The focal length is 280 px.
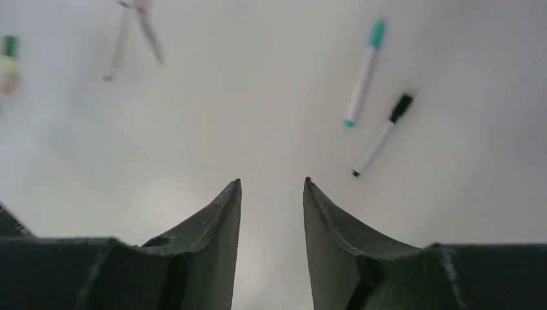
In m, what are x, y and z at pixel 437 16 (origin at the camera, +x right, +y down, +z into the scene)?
(0.179, -0.153, 0.304)

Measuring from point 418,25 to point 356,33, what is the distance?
67mm

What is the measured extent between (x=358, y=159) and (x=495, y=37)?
19.2 cm

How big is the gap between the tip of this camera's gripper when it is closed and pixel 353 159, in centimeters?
19.3

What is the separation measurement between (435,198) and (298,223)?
6.02 inches

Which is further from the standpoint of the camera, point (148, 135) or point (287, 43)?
point (148, 135)

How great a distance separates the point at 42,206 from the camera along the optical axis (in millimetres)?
413

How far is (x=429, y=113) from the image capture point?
30.3cm

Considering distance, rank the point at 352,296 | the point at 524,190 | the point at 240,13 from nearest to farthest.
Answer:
1. the point at 352,296
2. the point at 524,190
3. the point at 240,13

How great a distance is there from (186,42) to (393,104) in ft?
0.901

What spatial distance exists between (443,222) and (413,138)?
95mm

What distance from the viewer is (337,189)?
12.69 inches

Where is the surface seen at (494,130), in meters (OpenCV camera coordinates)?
(0.230, -0.026, 0.289)

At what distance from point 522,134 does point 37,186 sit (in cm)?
63.5

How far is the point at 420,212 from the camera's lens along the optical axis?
0.302 m

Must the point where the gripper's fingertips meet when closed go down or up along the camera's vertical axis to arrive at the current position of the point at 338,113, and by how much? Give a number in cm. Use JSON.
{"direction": "up", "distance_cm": 6.6}

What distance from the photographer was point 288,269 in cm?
33.2

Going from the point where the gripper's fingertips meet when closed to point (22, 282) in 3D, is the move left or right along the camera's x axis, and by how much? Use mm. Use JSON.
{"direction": "left", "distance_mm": 27}

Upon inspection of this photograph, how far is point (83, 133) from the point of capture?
1.316 ft

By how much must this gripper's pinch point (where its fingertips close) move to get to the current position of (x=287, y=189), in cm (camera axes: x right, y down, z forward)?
(1.5, 2.4, 18.5)

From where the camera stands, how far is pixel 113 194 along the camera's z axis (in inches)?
15.25

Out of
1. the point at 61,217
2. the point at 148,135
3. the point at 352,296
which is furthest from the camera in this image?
the point at 61,217

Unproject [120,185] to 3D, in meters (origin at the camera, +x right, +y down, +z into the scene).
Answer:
(-0.217, 0.042, 0.385)

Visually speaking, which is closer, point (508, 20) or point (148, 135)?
point (508, 20)

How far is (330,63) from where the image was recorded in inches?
12.91

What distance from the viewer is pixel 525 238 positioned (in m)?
0.280

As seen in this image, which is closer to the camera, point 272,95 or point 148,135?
point 272,95
